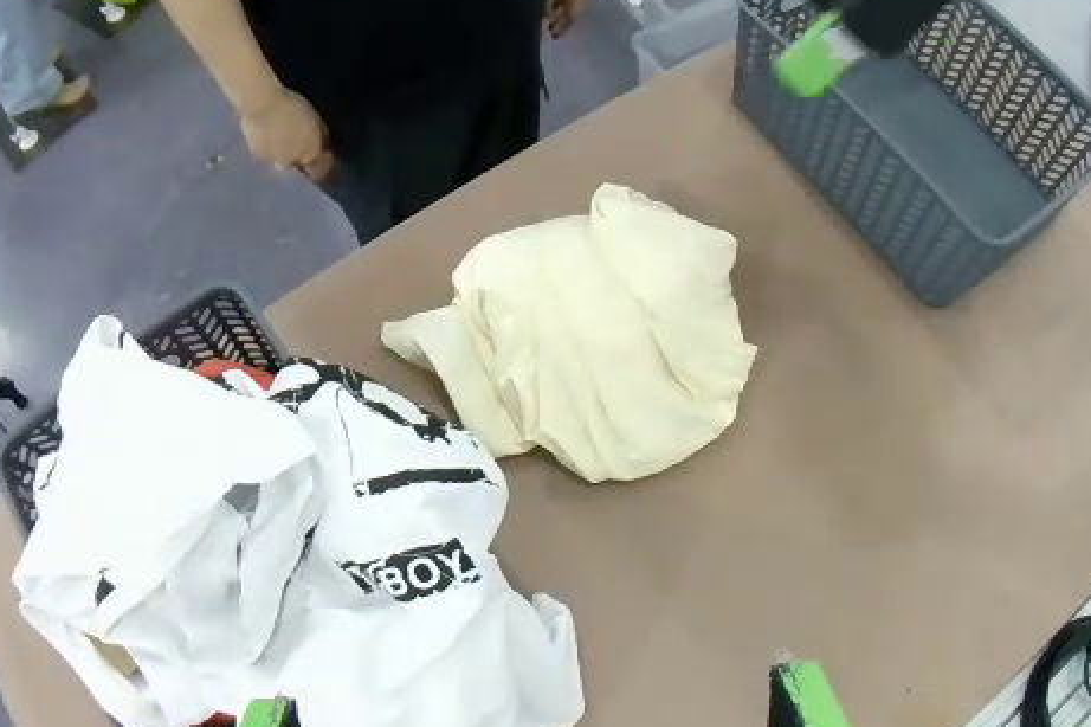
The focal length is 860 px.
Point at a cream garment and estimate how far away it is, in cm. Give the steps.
Position in the image: (588, 342)
Edge pixels: (508, 233), (700, 449)
Span in pixels = sqrt((700 - 508)^2 + (449 - 233)^2) = 289 px
Real span ≈ 21.3 cm
Depth = focal length * real span / span in pixels = 860 * 21.3 / 289 = 63.4 cm
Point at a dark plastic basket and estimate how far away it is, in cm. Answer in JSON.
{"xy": [952, 148], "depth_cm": 69.5}
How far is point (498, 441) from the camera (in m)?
0.623
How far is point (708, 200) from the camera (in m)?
0.696
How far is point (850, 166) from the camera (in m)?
0.623
